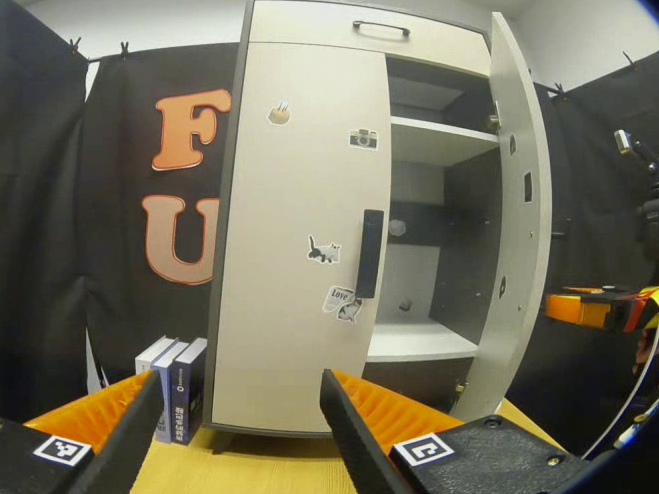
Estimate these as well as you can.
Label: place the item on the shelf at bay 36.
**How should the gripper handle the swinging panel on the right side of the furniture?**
Push it gently along its hinge arc and keep the gripper clear of the closing edge.

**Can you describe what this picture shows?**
A pale cabinet with animal and camera stickers stands against black curtains, with its right door open, books beside it and orange gripper fingers in front.

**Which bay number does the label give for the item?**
Bay 36

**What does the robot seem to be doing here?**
Probably opening or closing a cabinet door

**How far from the point at [308, 28] is the white shelf at [441, 141]? Measure in centimeters.**
36.5

